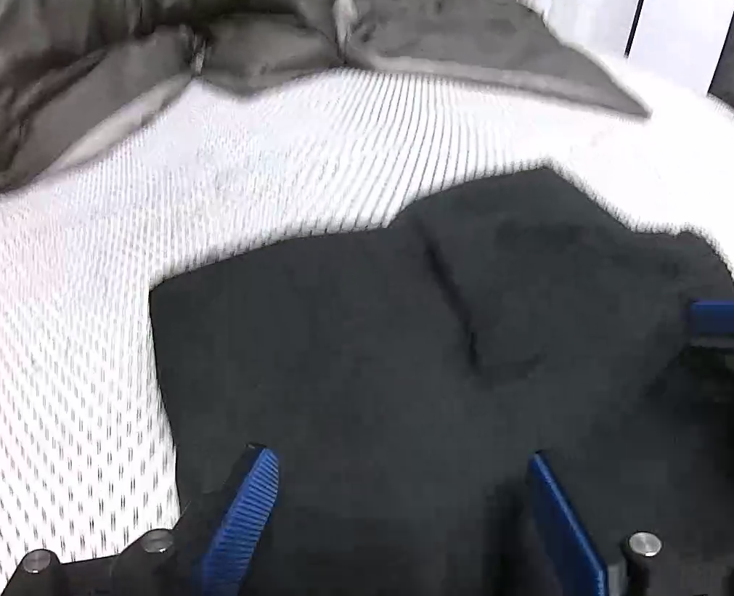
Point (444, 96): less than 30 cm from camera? no
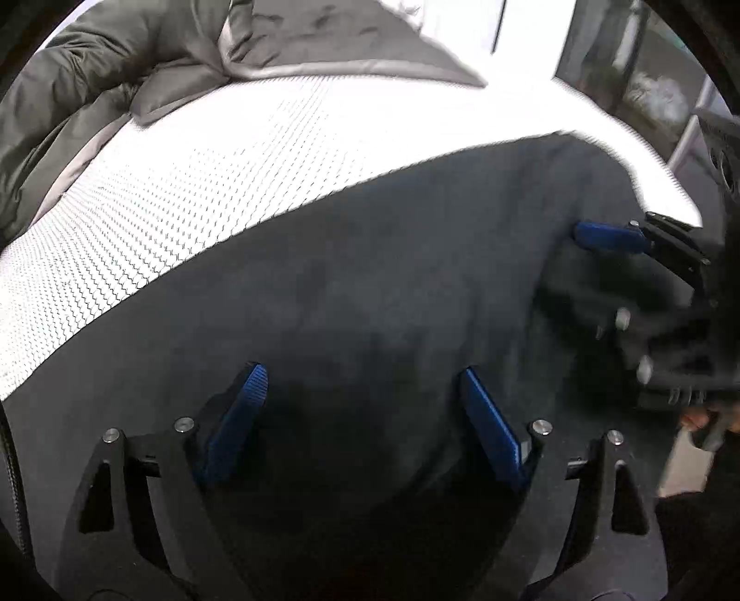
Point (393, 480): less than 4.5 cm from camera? no
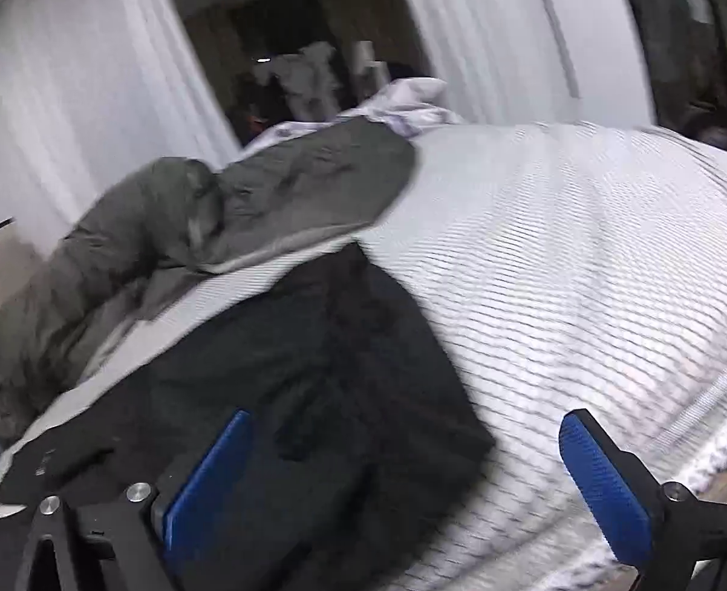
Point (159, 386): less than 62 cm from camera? yes
